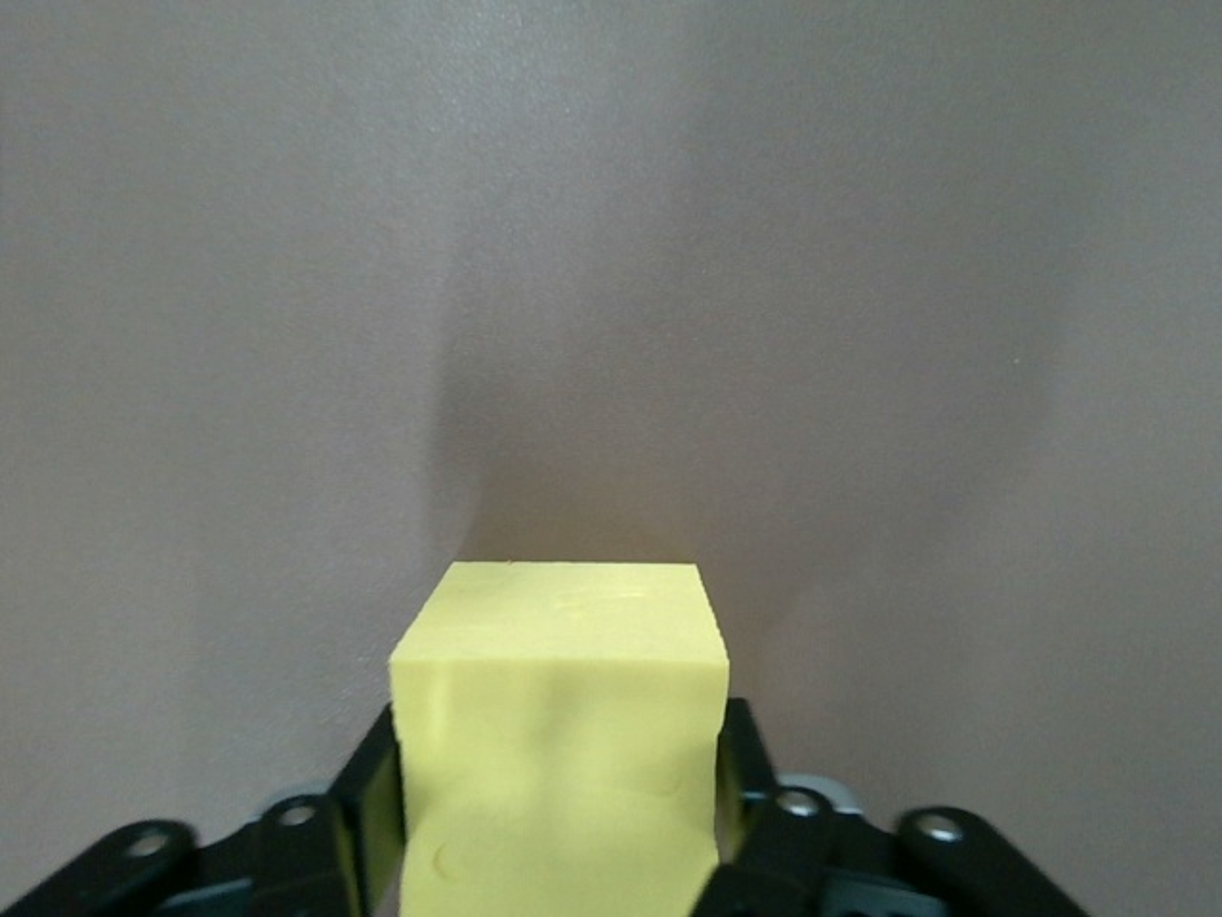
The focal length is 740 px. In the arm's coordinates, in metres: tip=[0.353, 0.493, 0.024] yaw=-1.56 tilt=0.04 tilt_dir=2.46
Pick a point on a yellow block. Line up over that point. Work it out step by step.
Yellow block: at (558, 669)
Going straight down, the gripper lands at: (566, 730)
Offset right in the image ≈ 0.002 m
Offset up in the image ≈ 0.029 m
Image right, in the arm's axes = (cos(yaw), sin(yaw)) = (cos(-1.56), sin(-1.56)) = (0.011, -1.000)
Image up, in the arm's axes = (-sin(yaw), cos(yaw)) = (1.000, 0.011)
Move = offset right × image right + offset up × image up = 0.002 × (0.011, -1.000) + 0.029 × (1.000, 0.011) = (0.029, -0.002) m
Goal = tip + move = (0.353, 0.493) + (0.029, -0.002) = (0.382, 0.491) m
Distance to move = √(0.029² + (-0.002)²) = 0.029 m
Lined up to begin with (within 0.02 m)? 0.029 ≥ 0.02, so no
